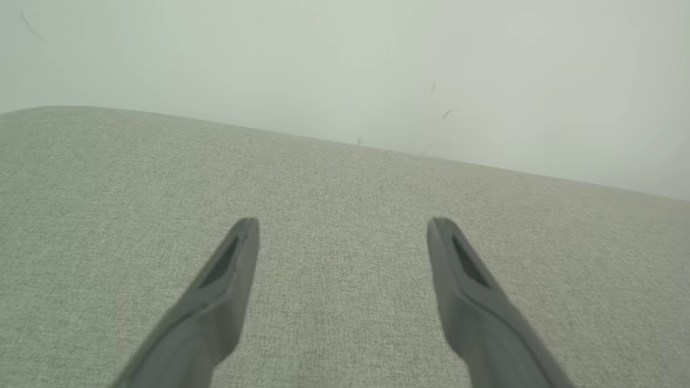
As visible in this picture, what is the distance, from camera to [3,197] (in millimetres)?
264

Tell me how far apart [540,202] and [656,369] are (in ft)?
0.58

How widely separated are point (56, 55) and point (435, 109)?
1.676 feet

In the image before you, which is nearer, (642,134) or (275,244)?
(275,244)

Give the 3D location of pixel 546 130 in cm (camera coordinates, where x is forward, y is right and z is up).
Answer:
(62.8, 29.8, 9.5)

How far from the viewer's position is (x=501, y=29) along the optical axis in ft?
1.80

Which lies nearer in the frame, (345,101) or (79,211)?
(79,211)

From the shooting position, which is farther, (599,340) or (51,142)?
(51,142)

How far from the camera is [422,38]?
1.801 ft

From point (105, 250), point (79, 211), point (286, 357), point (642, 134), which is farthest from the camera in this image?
point (642, 134)

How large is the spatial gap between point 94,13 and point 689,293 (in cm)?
67.0

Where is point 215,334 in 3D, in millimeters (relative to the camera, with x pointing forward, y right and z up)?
(79, -25, -26)

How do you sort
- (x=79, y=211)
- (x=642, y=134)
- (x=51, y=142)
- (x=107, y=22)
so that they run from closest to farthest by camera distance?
(x=79, y=211)
(x=51, y=142)
(x=107, y=22)
(x=642, y=134)

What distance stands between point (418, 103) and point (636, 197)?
0.942 ft

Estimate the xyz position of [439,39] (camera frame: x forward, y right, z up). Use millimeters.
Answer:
(552, 123, 203)

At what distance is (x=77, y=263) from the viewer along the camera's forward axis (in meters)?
0.23

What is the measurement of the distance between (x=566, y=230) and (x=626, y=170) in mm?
422

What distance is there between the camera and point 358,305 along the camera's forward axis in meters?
0.24

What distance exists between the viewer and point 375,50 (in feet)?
1.81

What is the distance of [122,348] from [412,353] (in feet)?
0.46

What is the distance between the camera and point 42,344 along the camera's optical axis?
0.611ft

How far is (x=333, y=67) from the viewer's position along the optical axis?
22.11 inches

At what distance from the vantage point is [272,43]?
54.0 cm
